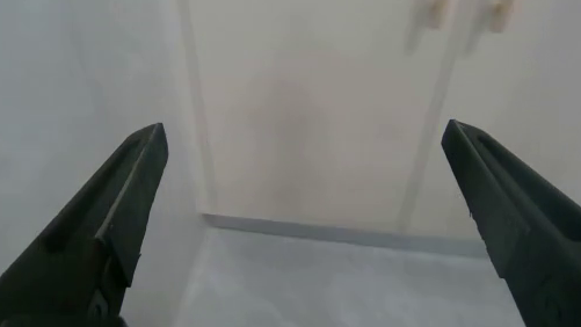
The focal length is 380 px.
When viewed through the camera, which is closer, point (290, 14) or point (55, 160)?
point (55, 160)

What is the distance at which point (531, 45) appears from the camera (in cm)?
54.8

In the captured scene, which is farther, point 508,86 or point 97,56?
point 508,86

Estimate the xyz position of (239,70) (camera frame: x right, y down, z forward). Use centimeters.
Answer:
(-8.4, -15.3, 61.6)

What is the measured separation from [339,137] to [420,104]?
0.480 feet

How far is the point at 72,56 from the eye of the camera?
0.39 meters

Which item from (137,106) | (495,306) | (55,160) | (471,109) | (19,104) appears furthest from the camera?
(495,306)

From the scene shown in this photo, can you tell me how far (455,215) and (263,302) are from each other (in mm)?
432

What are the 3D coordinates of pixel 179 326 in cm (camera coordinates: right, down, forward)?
(-22.0, 32.1, 74.7)

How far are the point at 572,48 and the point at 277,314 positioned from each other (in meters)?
0.68

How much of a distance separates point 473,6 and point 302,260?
61.2 centimetres

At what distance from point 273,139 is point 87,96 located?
34.0 centimetres

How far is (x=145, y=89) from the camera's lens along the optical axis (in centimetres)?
54.8

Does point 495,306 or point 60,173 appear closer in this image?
point 60,173

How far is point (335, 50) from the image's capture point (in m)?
0.58

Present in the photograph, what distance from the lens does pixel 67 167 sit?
0.40 meters

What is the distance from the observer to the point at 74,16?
38.8 centimetres

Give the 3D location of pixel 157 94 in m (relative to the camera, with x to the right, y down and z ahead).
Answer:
(-0.208, -0.107, 0.581)

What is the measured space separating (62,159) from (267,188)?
0.43 m

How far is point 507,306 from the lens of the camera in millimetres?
821

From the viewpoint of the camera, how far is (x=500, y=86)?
0.59 metres

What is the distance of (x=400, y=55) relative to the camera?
1.885 ft

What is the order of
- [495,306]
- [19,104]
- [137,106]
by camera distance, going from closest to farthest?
1. [19,104]
2. [137,106]
3. [495,306]
